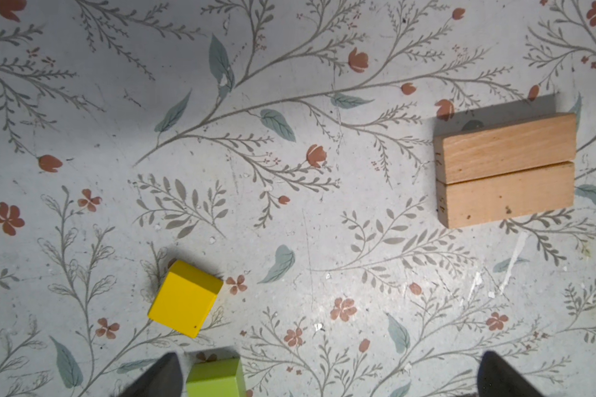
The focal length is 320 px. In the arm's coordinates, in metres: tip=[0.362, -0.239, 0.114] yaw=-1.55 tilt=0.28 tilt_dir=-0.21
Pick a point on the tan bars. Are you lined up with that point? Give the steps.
Tan bars: at (507, 169)
Where the gripper would land: (314, 246)
Error right in the image ≈ 0.108 m
Error up in the image ≈ 0.045 m
Image right, in the arm's axes = (cos(yaw), sin(yaw)) = (cos(-1.55), sin(-1.55)) = (0.021, -1.000)
Image up, in the arm's axes = (-sin(yaw), cos(yaw)) = (1.000, 0.021)
Move = error right × image right + error up × image up = 0.108 × (0.021, -1.000) + 0.045 × (1.000, 0.021) = (0.047, -0.107) m
Goal = tip + move = (0.362, -0.239) + (0.047, -0.107) = (0.409, -0.346) m
Length of the move = √(0.047² + (-0.107)²) = 0.117 m
Lined up (within 0.02 m)? 0.117 ≥ 0.02, so no
